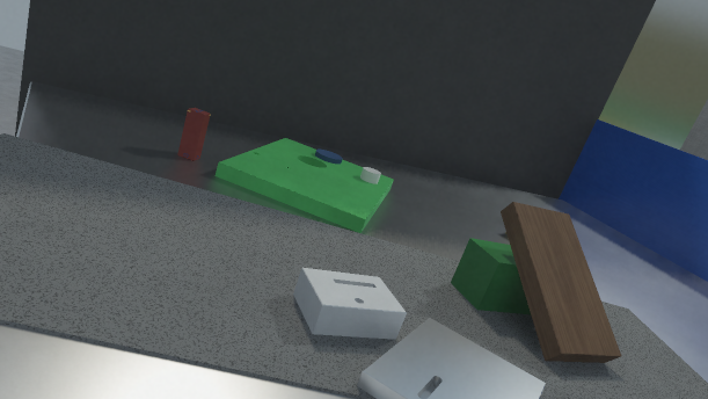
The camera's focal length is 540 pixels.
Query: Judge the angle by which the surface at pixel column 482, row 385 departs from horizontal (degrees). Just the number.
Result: 0
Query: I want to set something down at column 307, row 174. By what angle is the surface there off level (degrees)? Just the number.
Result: 0
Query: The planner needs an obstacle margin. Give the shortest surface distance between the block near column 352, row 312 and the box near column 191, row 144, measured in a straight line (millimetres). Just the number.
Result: 265
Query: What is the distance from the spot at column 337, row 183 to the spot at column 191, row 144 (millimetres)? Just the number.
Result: 164
